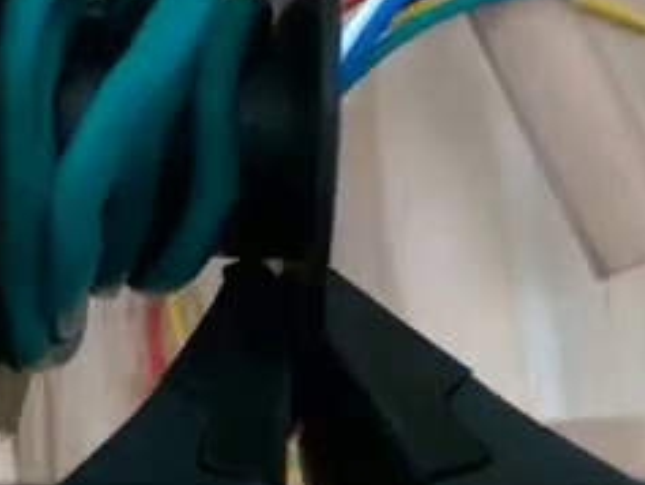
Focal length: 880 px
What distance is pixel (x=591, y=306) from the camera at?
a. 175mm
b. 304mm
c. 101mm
b.
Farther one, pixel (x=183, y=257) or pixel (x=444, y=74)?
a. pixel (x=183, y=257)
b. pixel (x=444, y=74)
b.
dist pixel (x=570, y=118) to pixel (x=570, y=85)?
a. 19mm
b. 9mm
b.
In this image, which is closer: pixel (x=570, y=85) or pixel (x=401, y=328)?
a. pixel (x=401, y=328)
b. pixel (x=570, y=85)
a.
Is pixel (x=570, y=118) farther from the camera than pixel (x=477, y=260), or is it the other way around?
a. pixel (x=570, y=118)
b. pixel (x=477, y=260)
b.
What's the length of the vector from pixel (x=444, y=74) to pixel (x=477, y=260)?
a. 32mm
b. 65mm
b.
